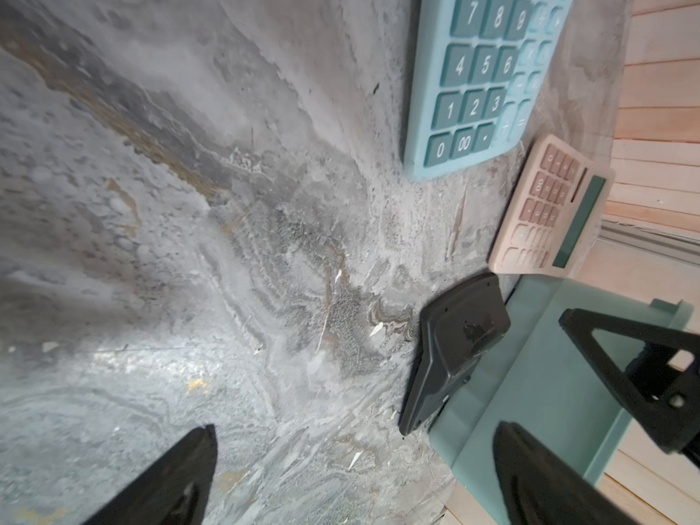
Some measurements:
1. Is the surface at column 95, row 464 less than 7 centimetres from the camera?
no
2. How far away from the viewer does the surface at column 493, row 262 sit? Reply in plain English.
Roughly 27.2 centimetres.
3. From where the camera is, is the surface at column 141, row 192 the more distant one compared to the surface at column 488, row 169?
no
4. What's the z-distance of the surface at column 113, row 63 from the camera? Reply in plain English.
It's roughly 7.7 centimetres from the lens.
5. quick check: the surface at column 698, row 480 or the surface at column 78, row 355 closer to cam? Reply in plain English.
Pretty sure it's the surface at column 78, row 355.
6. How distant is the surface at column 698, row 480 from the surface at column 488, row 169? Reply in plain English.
It comes to 72.8 centimetres.
